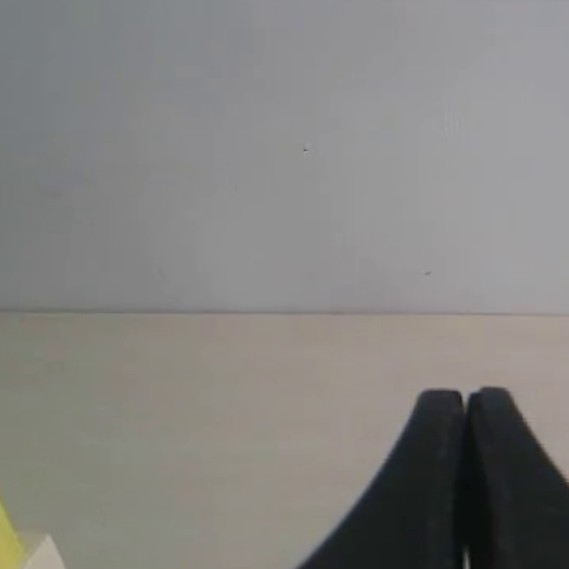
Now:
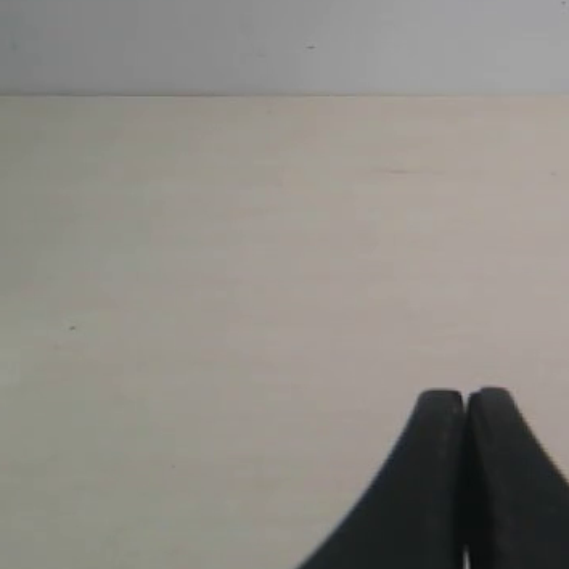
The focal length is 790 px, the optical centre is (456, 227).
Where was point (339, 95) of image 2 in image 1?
[457, 313]
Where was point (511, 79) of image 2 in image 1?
out of view
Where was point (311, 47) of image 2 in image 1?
[430, 272]
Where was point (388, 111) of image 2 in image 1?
[504, 336]
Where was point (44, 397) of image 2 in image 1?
out of view
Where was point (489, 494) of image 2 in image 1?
on the gripper
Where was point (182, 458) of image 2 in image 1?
out of view
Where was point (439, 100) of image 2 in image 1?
[554, 320]
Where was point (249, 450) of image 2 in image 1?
out of view
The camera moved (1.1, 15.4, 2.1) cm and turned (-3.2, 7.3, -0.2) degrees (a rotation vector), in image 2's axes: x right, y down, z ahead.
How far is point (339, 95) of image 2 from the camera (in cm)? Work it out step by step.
Same point in image 1: (457, 313)
Lens distortion: small
Without the rotation = (457, 313) rotated by (3.2, -7.3, 0.2) degrees = (356, 269)
Shift in y = 269 - 95 = 174 px
Pixels from centre = 269 - 227 = 42 px
Depth = (focal length × move down - pixels from centre × move ahead) / shift = (790 × 15.4 - 42 × 2.1) / 174 = (12166 - 88.2) / 174 = 12077.8 / 174 = 69.4 cm
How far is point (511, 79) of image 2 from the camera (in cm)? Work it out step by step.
Same point in image 1: out of view, so can't triangulate
Depth ≈ 69.1 cm
